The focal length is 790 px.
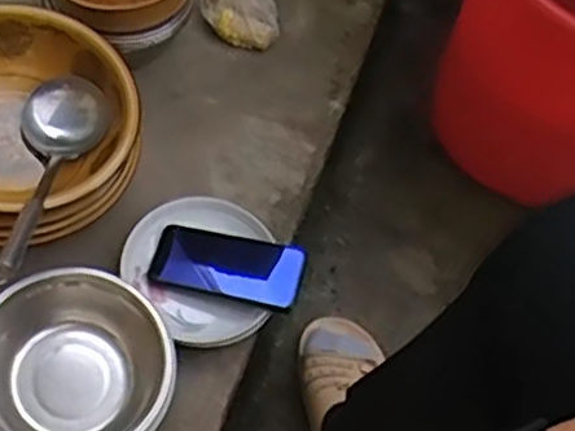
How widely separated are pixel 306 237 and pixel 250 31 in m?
0.285

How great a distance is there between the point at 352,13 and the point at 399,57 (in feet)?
0.639

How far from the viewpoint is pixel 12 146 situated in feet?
2.764

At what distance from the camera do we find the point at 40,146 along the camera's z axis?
84.1 cm

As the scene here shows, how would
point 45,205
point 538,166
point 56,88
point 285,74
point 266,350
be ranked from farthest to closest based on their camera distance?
point 538,166
point 285,74
point 266,350
point 56,88
point 45,205

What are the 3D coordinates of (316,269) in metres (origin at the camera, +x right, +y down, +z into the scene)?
(0.036, 0.069, 1.028)

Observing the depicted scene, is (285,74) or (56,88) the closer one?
(56,88)

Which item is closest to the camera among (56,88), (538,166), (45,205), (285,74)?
(45,205)

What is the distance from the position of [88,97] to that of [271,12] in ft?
1.085

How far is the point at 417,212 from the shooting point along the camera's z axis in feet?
3.604

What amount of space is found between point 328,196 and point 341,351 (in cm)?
23.9

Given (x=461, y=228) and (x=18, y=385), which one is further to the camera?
(x=461, y=228)

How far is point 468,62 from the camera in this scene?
1199 millimetres

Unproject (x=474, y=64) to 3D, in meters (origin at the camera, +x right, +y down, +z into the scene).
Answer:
(0.268, -0.220, 1.186)

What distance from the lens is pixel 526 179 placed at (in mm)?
1348

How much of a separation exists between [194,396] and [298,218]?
0.877 ft

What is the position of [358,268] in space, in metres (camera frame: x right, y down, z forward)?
(0.089, 0.068, 1.039)

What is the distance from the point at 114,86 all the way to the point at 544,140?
2.254 feet

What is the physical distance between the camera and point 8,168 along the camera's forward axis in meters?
0.836

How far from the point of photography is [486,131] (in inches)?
51.10

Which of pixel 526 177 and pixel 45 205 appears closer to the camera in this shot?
pixel 45 205

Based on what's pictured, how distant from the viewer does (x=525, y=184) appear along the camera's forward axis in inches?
53.47

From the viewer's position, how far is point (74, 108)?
84.2 cm
